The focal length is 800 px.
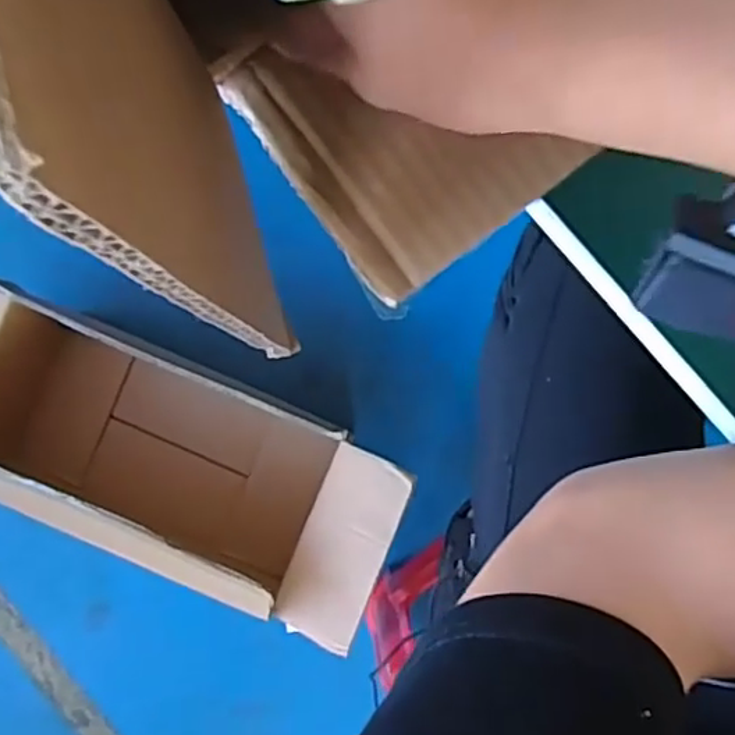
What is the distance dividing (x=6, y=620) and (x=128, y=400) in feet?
1.149

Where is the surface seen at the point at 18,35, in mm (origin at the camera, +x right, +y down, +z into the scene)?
(-36, -34, 84)

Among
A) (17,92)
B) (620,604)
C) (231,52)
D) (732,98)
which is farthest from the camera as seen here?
(231,52)

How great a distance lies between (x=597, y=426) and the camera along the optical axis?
505 mm

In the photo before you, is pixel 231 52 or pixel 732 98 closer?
pixel 732 98

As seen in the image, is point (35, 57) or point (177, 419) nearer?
point (35, 57)

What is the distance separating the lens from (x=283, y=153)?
0.292 meters

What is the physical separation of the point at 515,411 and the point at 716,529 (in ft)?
1.007

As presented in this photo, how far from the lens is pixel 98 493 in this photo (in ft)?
3.324

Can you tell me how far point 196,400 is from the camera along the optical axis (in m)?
1.031

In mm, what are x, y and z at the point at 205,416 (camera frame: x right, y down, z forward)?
(-212, 65, 1034)

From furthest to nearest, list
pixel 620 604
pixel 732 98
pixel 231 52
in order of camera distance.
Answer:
1. pixel 231 52
2. pixel 620 604
3. pixel 732 98

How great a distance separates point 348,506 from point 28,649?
505mm

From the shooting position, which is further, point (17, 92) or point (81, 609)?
point (81, 609)

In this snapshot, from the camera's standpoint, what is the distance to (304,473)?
1037mm

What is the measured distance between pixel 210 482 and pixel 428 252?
812mm

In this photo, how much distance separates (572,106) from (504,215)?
0.105 metres

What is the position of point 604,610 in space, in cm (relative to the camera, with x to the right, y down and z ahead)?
(6.5, 6.6, 21.8)

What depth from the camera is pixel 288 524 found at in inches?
41.05

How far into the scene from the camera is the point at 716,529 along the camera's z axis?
0.761 feet

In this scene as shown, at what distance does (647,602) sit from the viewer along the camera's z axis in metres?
0.222

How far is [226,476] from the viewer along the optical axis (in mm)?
1039

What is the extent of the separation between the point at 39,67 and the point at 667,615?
0.205 m
